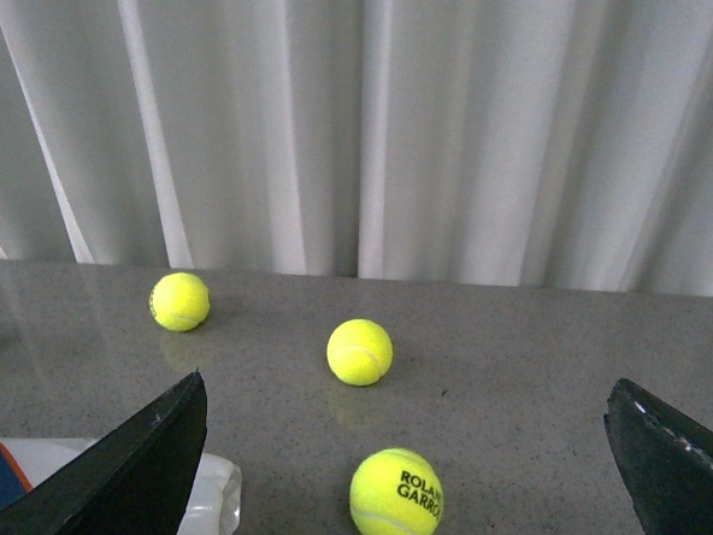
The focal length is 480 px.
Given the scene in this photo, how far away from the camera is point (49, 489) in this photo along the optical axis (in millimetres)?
66

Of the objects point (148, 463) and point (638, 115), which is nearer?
point (148, 463)

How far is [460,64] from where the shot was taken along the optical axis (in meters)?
0.57

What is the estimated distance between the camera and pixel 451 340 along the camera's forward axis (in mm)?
572

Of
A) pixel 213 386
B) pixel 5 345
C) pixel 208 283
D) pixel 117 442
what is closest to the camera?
pixel 117 442

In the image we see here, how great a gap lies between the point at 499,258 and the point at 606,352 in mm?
188

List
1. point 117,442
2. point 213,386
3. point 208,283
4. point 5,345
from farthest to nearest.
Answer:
point 208,283 → point 5,345 → point 213,386 → point 117,442

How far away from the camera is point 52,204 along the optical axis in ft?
2.29

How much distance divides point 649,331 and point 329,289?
41.8 centimetres

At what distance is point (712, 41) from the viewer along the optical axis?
0.51 metres

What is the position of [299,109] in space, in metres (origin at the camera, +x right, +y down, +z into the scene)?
(-0.068, -0.188, 0.575)

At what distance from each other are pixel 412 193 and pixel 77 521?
23.71 inches

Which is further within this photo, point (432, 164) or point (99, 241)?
point (99, 241)

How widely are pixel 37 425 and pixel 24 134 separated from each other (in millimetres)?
412

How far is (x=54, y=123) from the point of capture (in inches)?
23.77

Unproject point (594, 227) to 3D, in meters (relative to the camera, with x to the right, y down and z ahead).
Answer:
(0.331, -0.056, 0.663)

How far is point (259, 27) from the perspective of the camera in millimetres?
546

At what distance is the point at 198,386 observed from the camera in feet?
0.31

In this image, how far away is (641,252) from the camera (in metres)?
0.67

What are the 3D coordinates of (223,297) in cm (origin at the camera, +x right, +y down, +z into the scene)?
(-18.1, 4.0, 65.2)

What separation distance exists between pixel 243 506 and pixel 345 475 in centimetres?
8.5

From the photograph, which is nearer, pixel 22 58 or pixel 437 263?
pixel 22 58

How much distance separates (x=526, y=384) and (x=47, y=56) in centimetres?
66.5
